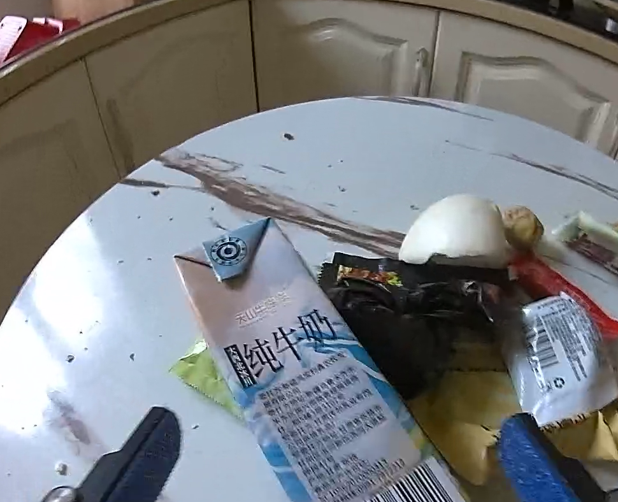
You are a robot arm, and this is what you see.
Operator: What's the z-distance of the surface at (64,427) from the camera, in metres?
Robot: 0.164
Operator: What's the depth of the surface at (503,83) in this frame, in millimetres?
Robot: 702
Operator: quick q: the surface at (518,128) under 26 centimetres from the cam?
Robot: No.
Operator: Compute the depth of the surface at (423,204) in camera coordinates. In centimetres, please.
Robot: 27.6
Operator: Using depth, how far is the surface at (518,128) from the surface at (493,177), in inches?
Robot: 5.1
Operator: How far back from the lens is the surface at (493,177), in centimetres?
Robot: 30.4
